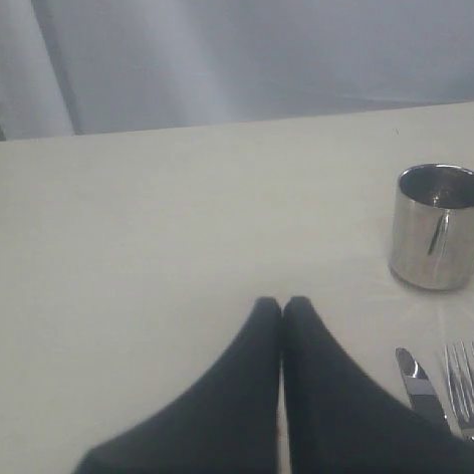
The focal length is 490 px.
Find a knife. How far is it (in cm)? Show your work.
Position in the image: (422, 394)
Opposite edges: (409, 395), (432, 385)
Size in the image = sqrt((432 - 409)^2 + (395 - 385)^2) = 25 px
Real size: about 1.6 cm
Depth = focal length * real size / size in the image = 490 * 1.6 / 25 = 31.4 cm
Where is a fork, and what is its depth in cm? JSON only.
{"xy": [471, 398], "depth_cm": 30.2}
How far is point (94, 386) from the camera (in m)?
0.333
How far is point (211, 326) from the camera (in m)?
0.369
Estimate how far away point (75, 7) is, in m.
0.685
